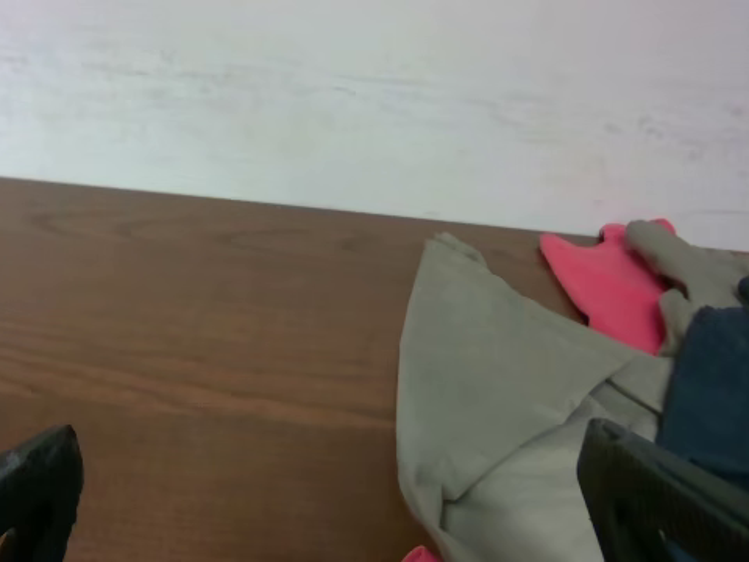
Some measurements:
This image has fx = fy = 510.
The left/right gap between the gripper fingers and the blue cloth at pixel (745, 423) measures 249 mm right.
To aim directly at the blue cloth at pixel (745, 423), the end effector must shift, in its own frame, down.
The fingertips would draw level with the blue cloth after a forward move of 167 mm.
